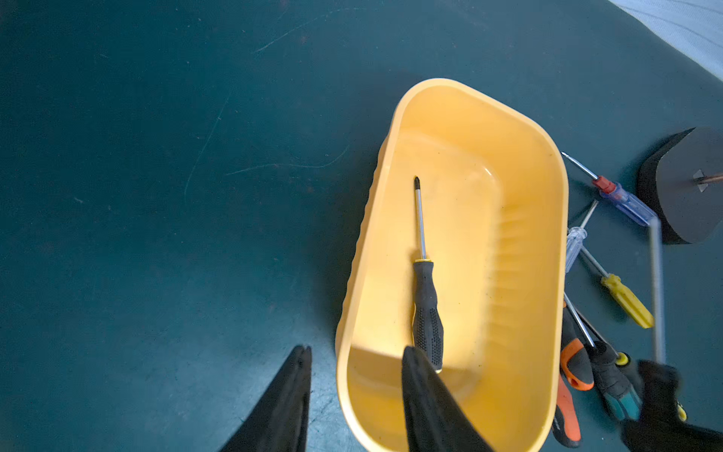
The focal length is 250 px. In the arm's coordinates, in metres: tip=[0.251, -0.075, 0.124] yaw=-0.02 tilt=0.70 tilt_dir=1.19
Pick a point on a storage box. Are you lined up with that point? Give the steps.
Storage box: at (509, 234)
Going straight down, the gripper lands at: (318, 314)
Gap right in the image: about 0.177 m
Gap up in the image: about 0.063 m
Image right, in the arm's axes = (cos(yaw), sin(yaw)) = (cos(-0.02), sin(-0.02)) = (1.000, -0.020)
Image up, in the arm's axes = (-sin(yaw), cos(yaw)) = (0.020, 1.000)
Move = gap right * image right + gap up * image up = 0.177 * (1.000, -0.020) + 0.063 * (0.020, 1.000) = (0.178, 0.059) m
New position = tip + move = (0.251, -0.075) + (0.178, 0.059) = (0.429, -0.016) m
Distance to move = sqrt(0.178^2 + 0.059^2) = 0.188 m
Lined up (within 0.02 m)? 0.188 >= 0.02, so no
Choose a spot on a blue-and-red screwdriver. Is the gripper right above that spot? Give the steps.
Blue-and-red screwdriver: at (626, 204)
Going straight down, the gripper lands at: (318, 314)
Gap right in the image: about 0.367 m
Gap up in the image: about 0.103 m
Image right, in the arm's axes = (cos(yaw), sin(yaw)) = (cos(-0.02), sin(-0.02)) = (1.000, -0.020)
Image up, in the arm's axes = (-sin(yaw), cos(yaw)) = (0.020, 1.000)
Move = gap right * image right + gap up * image up = 0.367 * (1.000, -0.020) + 0.103 * (0.020, 1.000) = (0.369, 0.096) m
New position = tip + move = (0.251, -0.075) + (0.369, 0.096) = (0.620, 0.021) m
Distance to move = sqrt(0.369^2 + 0.096^2) = 0.381 m
Lined up (within 0.02 m)? 0.381 >= 0.02, so no
